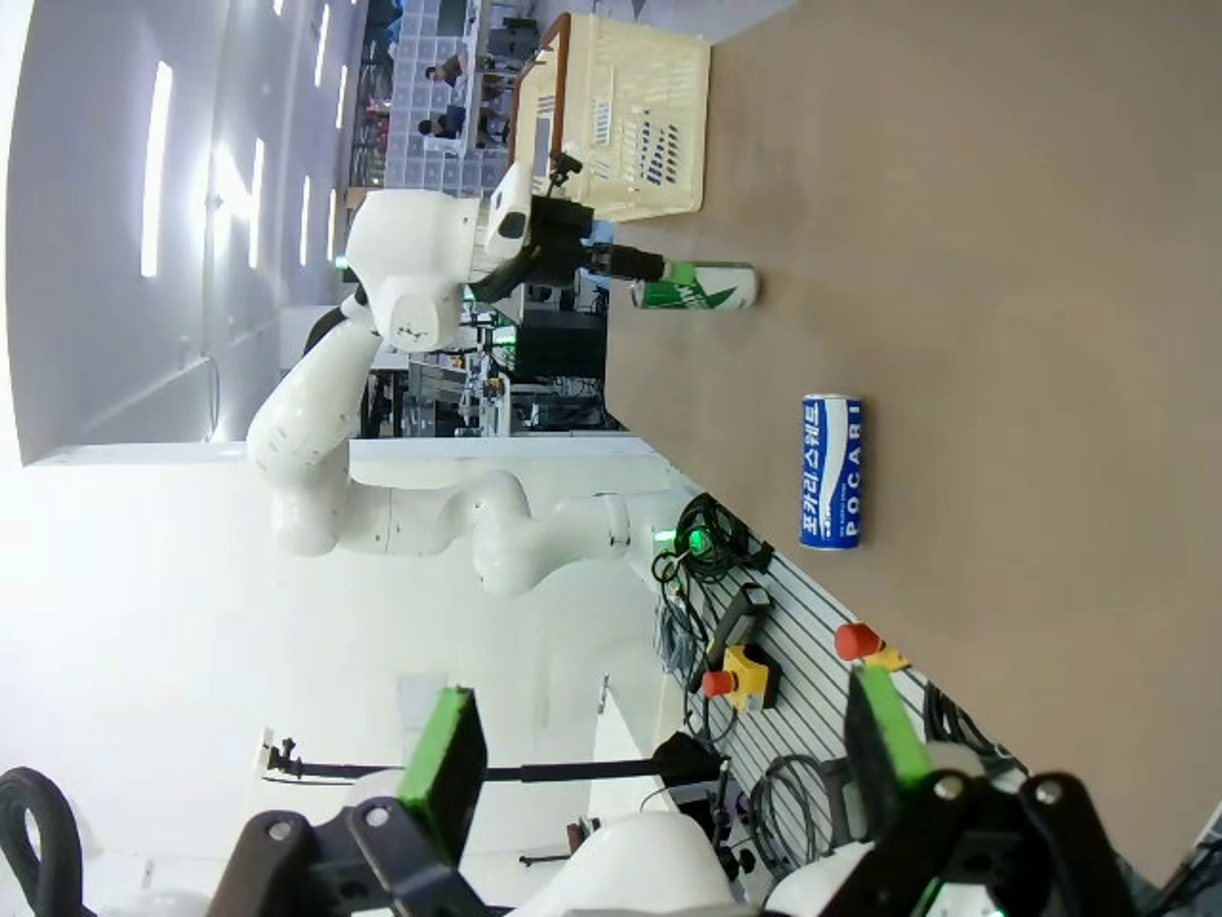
<question>Next: the blue can or the basket, which is closer to the camera?</question>
<answer>the blue can</answer>
<question>The blue can length? No need to be exact. Write numbers in words.</question>
<answer>five inches</answer>
